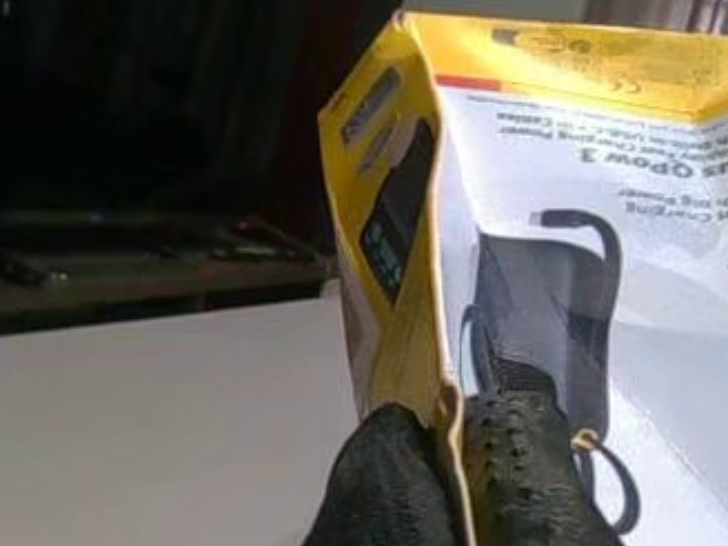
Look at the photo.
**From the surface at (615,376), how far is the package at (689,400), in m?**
0.01 metres

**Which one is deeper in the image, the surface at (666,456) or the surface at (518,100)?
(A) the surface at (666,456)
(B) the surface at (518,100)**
B

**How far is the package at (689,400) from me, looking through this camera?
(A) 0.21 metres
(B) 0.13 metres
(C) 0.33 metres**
B

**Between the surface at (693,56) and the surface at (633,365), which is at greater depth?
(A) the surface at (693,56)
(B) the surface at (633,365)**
A

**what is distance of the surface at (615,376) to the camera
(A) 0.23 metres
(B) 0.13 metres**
B

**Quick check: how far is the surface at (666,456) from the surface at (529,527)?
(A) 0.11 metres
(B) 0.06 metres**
B

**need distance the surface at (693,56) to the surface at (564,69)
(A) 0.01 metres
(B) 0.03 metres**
B

